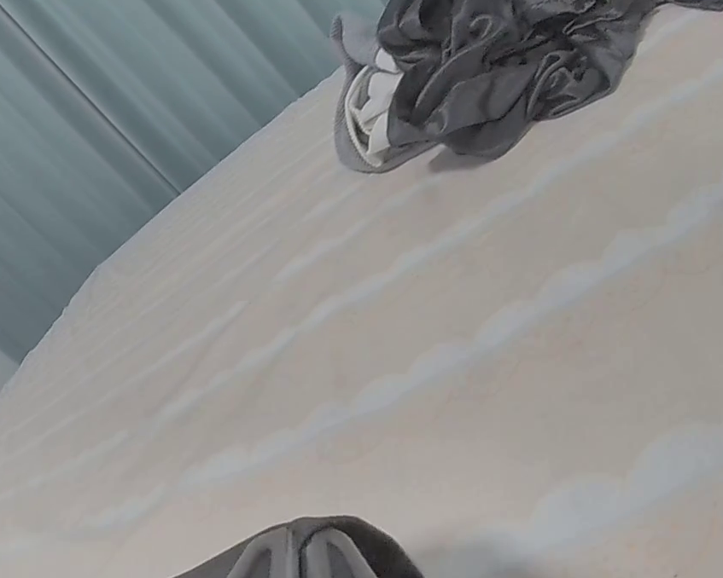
Pixel (416, 291) nearer to the lens than pixel (125, 42)? Write 1 for yes and 0 for no.
1
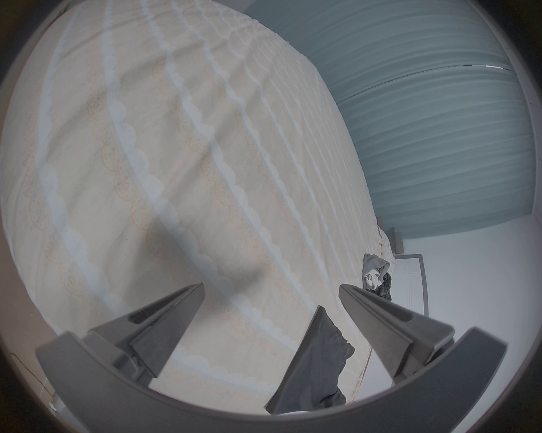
Pixel (308, 300) nearer to the lens than pixel (344, 185)? Write 1 for yes and 0 for no.
1
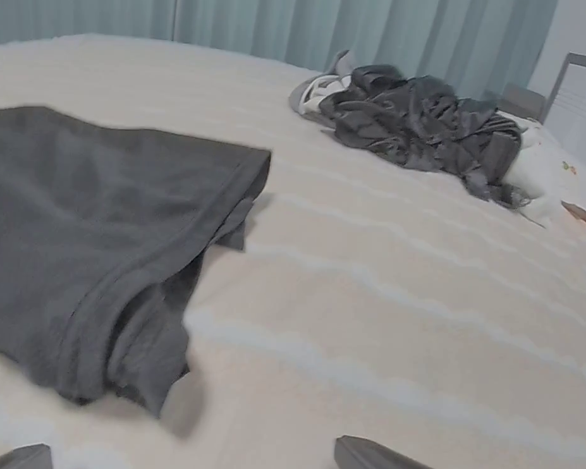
Pixel (361, 164) nearer to the lens than pixel (88, 364)? Write 1 for yes and 0 for no.
0
